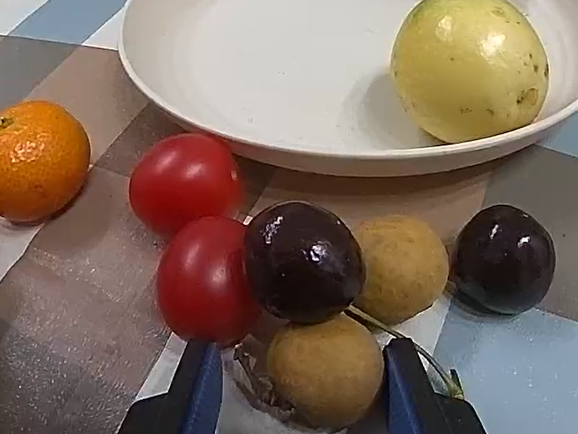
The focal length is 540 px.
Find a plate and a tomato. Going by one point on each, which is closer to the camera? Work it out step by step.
Plate: at (261, 33), depth ≈ 23.1 cm
Tomato: at (187, 175), depth ≈ 14.7 cm
Depths: 14.7 < 23.1
Closer to the camera: tomato
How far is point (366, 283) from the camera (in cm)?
13.0
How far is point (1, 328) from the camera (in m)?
0.150
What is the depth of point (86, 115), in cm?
21.1
